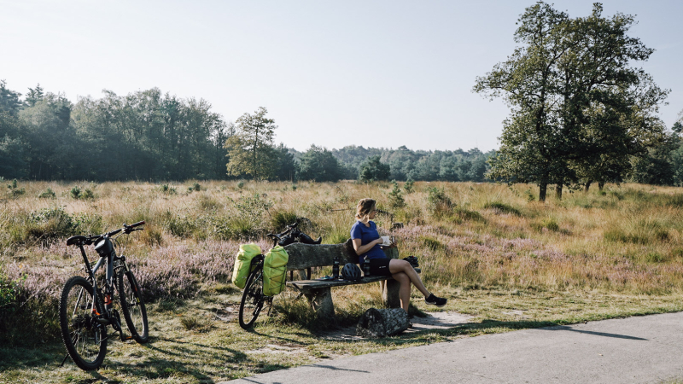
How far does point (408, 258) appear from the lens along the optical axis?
616 centimetres

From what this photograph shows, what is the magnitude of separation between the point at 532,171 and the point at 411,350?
19201 millimetres

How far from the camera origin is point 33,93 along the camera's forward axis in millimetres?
77562

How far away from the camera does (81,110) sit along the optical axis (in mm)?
63000

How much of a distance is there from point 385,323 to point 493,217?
11.7 meters

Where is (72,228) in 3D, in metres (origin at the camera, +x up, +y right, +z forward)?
(-0.77, -5.71, 9.02)

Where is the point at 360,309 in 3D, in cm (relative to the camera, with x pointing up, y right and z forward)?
(-166, 27, 600)

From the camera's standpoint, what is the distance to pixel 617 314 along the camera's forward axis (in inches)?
233

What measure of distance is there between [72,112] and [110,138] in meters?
12.7

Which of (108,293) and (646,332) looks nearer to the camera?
(108,293)

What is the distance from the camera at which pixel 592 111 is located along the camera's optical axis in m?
21.0

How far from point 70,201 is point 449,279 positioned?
12598 mm

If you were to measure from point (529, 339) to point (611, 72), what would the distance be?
21.3m

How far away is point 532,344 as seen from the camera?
450 centimetres

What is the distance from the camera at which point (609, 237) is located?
1254 cm

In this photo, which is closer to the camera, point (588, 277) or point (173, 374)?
point (173, 374)

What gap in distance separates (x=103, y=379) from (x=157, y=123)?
69.3 meters

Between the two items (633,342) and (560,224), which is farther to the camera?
(560,224)

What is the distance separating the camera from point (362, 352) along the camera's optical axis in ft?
14.1

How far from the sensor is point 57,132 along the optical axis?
4875 cm

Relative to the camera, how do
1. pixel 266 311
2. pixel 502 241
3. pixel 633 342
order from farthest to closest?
pixel 502 241
pixel 266 311
pixel 633 342

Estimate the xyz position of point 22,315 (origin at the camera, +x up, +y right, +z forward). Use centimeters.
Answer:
(-136, -352, 468)

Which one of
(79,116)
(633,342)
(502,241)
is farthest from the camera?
(79,116)
